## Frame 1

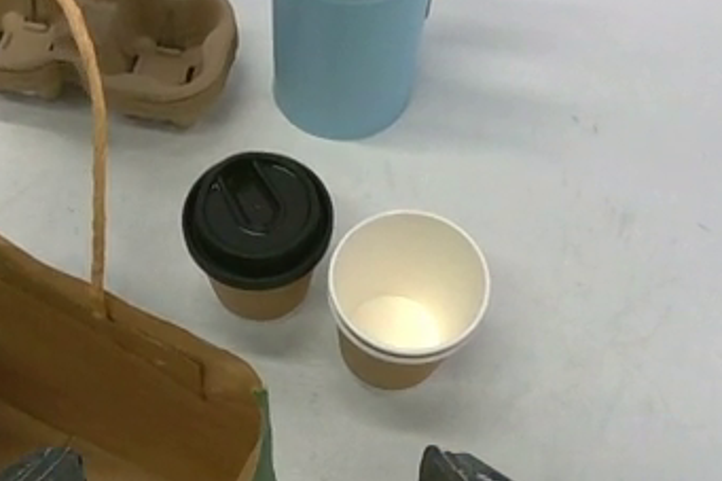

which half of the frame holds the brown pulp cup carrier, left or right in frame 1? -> left
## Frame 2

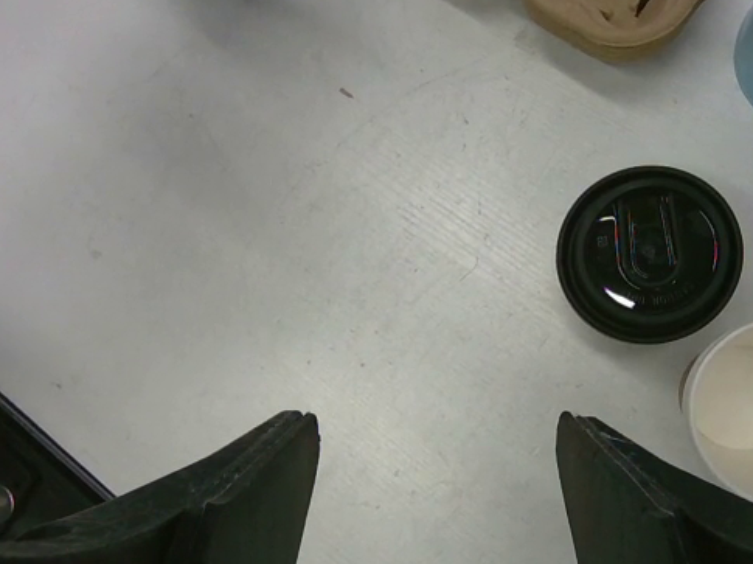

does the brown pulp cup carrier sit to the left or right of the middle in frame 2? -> right
